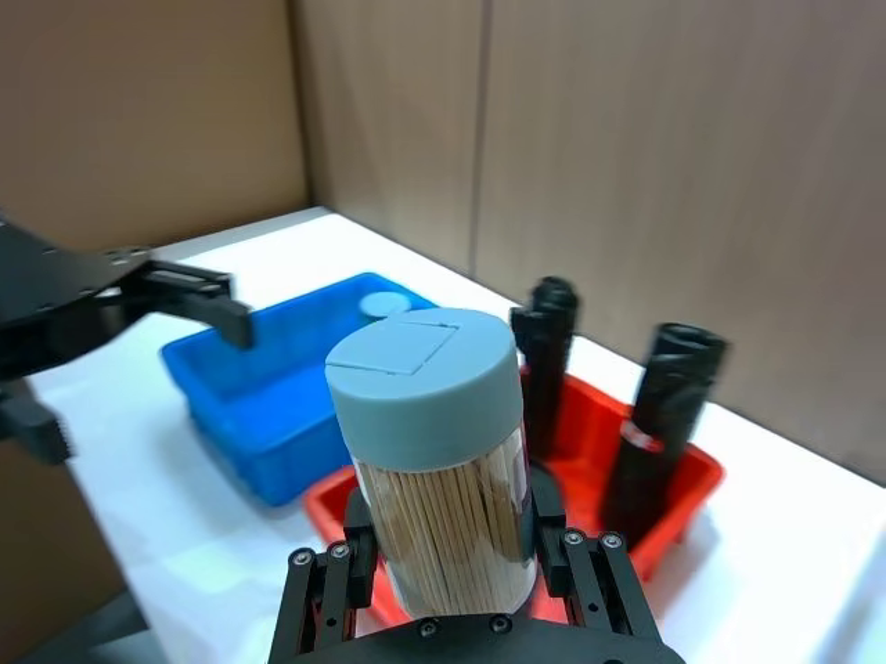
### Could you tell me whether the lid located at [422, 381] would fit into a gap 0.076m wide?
Yes.

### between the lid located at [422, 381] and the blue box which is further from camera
blue box

